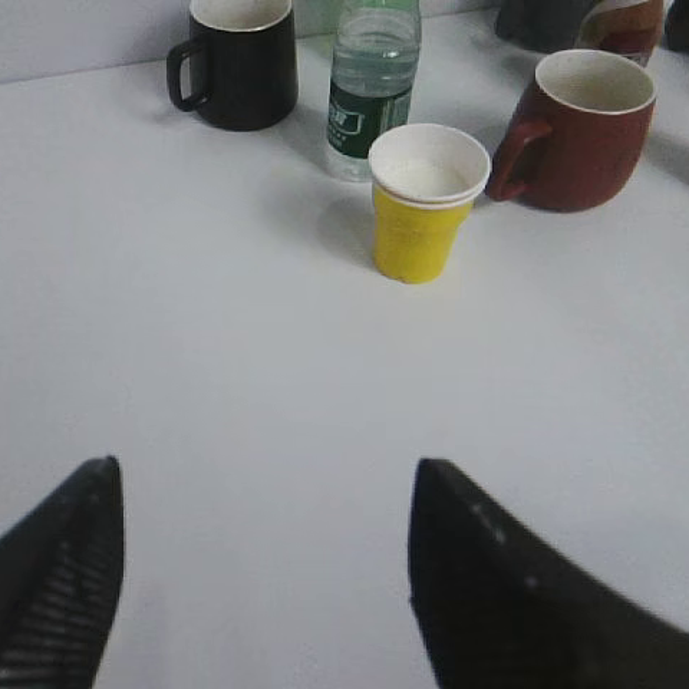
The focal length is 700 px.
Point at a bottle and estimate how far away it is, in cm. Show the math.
Position in the image: (378, 43)
Edges: (330, 84), (411, 93)
Size in the image = √((411 − 330)² + (93 − 84)²) = 81 px
Actual size ≈ 5.6 cm
Distance from the camera = focal length × actual size / size in the image = 700 × 5.6 / 81 = 48.4 cm
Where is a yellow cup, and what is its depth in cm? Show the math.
Position in the image: (431, 171)
Edges: (427, 123), (436, 276)
Size in the image = √((436 − 427)² + (276 − 123)²) = 153 px
Actual size ≈ 9.7 cm
Distance from the camera = focal length × actual size / size in the image = 700 × 9.7 / 153 = 44.4 cm
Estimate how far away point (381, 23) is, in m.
0.462
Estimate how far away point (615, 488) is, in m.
0.369
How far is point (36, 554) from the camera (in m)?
0.084
